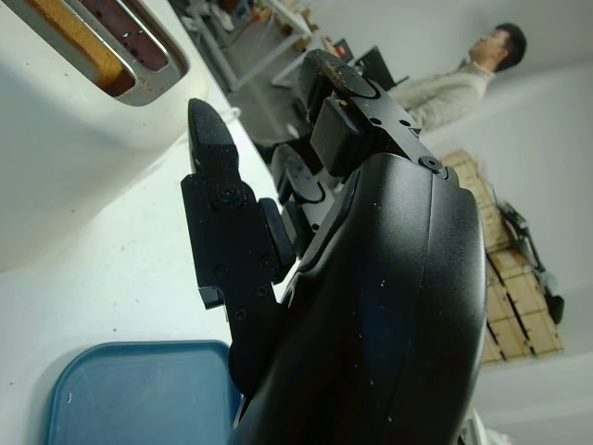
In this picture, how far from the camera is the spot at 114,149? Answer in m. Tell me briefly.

Approximately 0.113 meters.

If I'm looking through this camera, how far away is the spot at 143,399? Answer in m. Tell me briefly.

Somewhere near 0.220 meters.

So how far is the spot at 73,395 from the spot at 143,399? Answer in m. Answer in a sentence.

The distance is about 0.052 meters.

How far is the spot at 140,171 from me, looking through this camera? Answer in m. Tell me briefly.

Roughly 0.140 meters.

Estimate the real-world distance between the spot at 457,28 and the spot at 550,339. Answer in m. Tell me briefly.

Just about 3.148 meters.

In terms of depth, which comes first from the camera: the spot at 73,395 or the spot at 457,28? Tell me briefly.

The spot at 73,395.

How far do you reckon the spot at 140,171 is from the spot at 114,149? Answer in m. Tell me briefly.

0.027 meters

